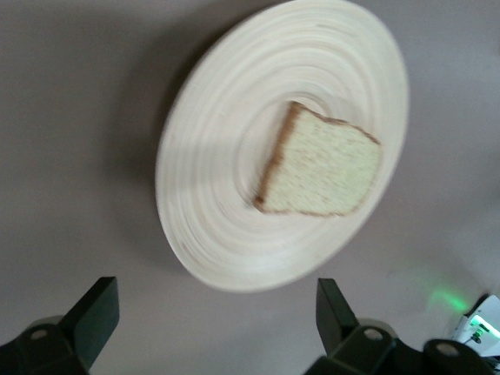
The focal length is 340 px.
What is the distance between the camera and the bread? It's 0.369 m away.
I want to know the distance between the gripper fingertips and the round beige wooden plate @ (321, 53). I estimate 0.249 m.
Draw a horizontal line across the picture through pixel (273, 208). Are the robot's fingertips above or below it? In the picture, the robot's fingertips are below pixel (273, 208).
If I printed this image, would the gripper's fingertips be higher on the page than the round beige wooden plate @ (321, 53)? No.
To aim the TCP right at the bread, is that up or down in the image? Head up to aim at the bread.
